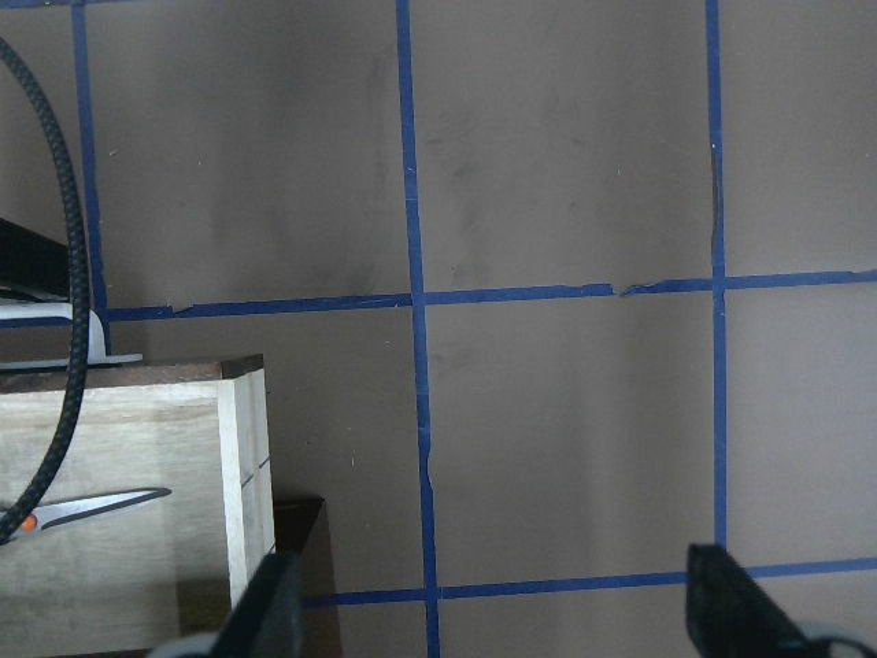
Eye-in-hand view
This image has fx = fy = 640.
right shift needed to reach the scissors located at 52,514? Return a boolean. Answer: False
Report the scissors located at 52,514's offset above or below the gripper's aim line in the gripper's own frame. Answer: Down 7.2 centimetres
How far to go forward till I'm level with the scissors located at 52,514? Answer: 20.4 centimetres
